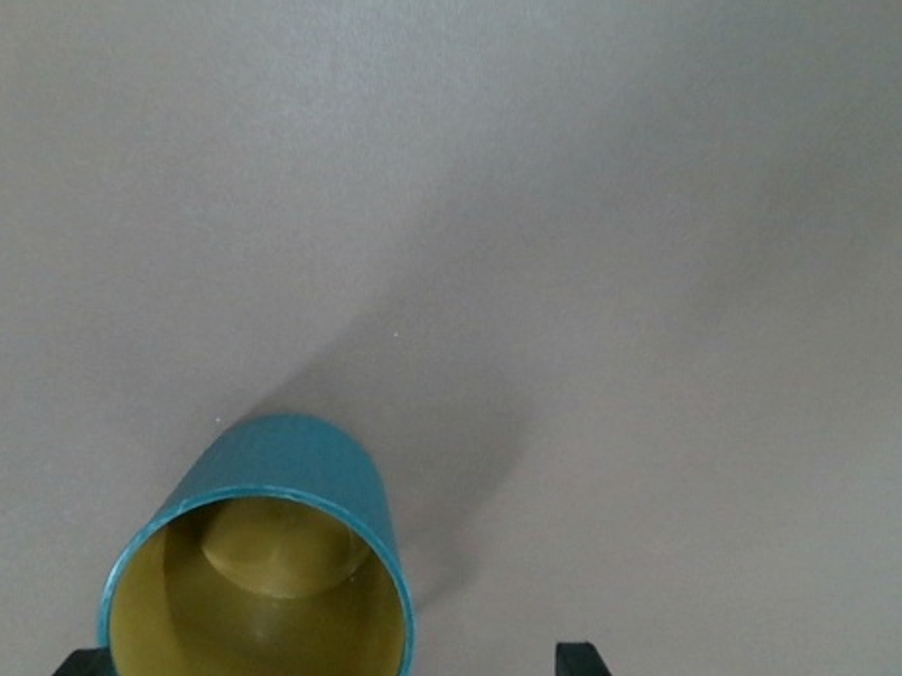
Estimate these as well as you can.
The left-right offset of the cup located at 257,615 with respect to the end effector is 32 millimeters to the left.
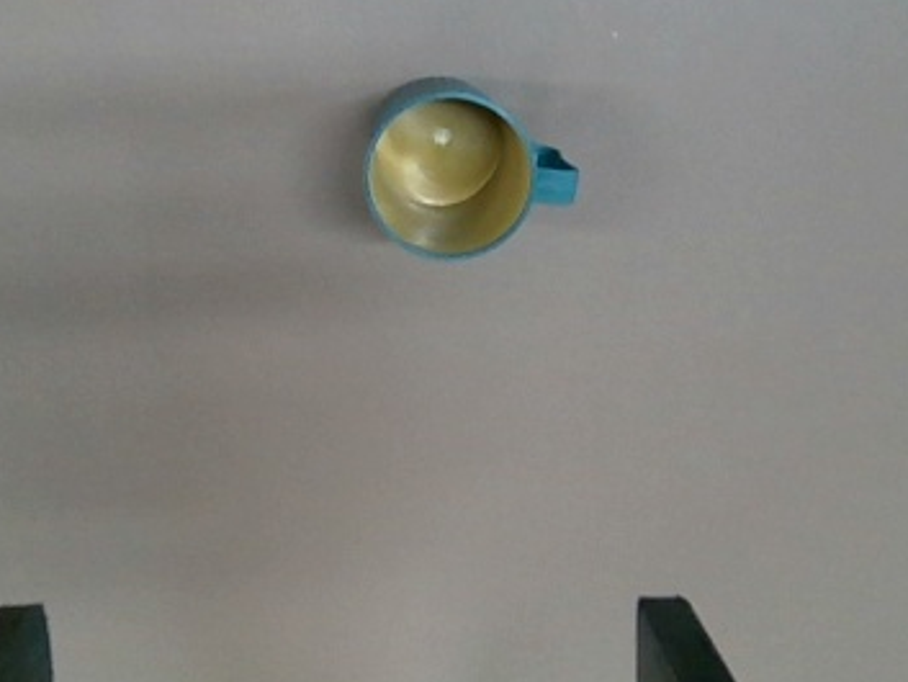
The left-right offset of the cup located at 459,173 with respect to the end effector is 42 millimeters to the right.
